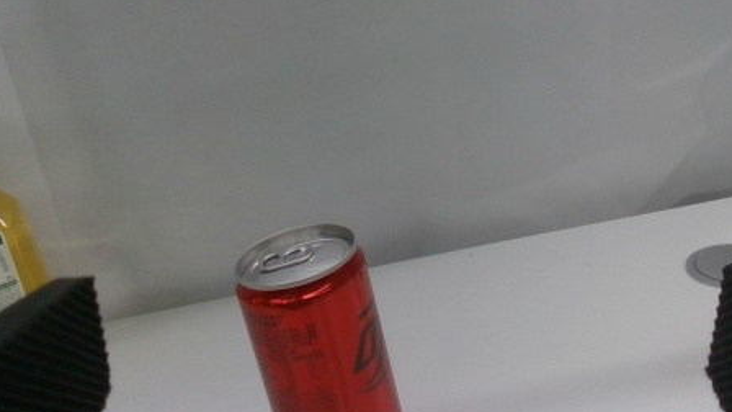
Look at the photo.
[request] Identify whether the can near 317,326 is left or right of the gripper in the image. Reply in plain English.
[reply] Going by the photo, left.
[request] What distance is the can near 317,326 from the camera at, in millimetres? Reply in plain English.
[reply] 295 mm, roughly.
